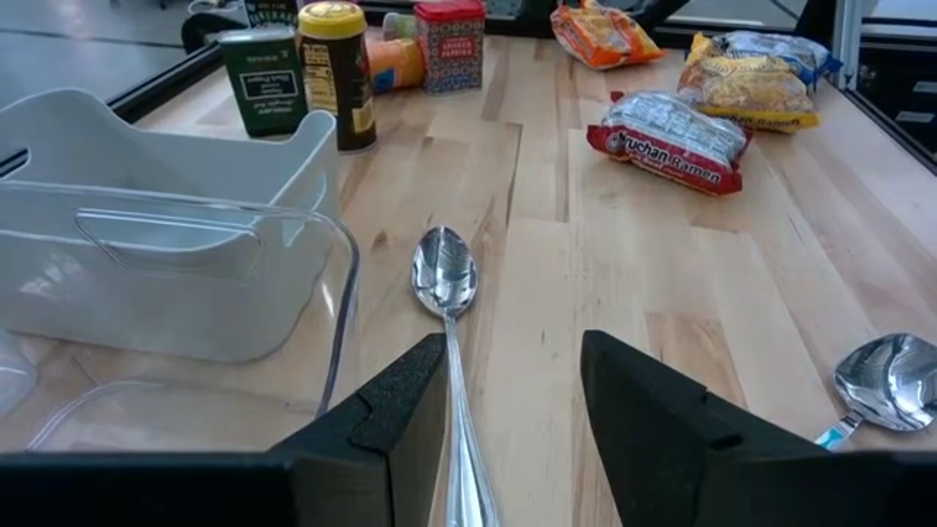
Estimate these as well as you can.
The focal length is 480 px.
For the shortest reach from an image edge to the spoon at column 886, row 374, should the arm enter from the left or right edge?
right

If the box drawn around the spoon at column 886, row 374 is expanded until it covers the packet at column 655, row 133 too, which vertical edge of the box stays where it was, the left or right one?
right

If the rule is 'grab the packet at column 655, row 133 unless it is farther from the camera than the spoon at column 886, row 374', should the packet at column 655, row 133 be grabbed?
no

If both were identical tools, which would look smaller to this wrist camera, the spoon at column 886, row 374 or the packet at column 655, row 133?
the packet

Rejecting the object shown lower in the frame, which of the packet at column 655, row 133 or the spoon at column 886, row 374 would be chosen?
the packet

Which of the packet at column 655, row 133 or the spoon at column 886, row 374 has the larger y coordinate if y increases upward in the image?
the packet

